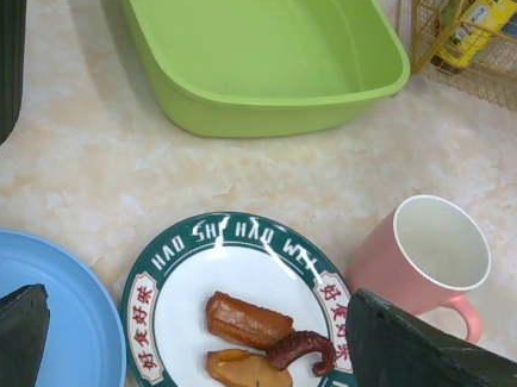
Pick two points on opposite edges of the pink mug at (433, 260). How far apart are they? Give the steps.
Physical span: about 8.7 cm
Opposite edges: (371, 232), (482, 282)
Span in the image = sqrt((482 - 371)^2 + (282 - 232)^2) = 122 px
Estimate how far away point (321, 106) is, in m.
0.47
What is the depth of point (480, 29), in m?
0.54
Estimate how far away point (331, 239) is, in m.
0.49
